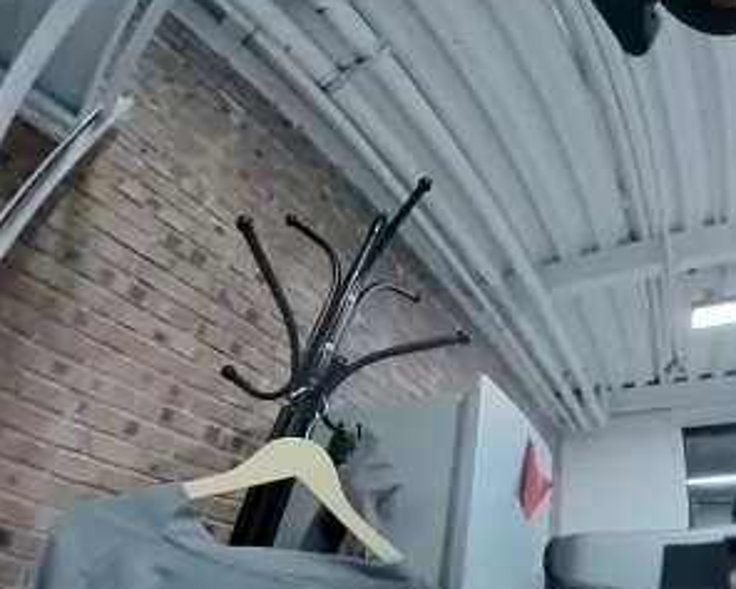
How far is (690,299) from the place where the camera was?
1973 mm

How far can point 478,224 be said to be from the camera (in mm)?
1702

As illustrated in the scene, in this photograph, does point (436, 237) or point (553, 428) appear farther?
point (553, 428)

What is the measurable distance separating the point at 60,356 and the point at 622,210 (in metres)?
2.279

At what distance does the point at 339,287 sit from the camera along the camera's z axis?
643mm

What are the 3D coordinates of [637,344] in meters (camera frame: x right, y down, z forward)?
(2.012, 0.262, 2.430)

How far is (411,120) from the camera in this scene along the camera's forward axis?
4.366 feet

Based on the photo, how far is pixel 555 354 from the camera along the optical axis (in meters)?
2.259

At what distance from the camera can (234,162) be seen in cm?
119.4

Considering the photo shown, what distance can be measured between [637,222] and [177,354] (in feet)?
6.925

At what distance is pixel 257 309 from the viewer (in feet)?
3.581

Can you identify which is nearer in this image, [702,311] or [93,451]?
[93,451]

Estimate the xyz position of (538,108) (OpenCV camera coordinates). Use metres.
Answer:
(0.693, -0.830, 1.538)

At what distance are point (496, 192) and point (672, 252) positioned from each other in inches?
37.90

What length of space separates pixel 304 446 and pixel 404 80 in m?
1.224

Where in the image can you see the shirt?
(135, 570)

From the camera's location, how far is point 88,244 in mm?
795
